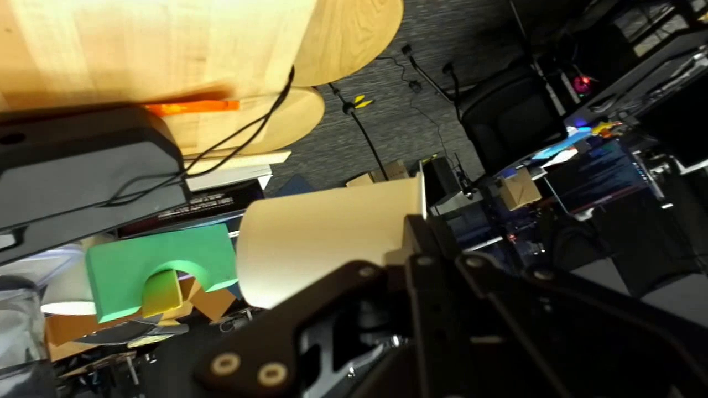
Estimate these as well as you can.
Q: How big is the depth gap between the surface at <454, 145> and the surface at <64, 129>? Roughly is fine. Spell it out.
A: Three thousand six hundred fifty-nine millimetres
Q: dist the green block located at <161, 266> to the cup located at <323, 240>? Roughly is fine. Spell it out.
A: Three hundred sixty-three millimetres
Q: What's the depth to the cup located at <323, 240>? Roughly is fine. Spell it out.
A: One hundred seventy-three millimetres
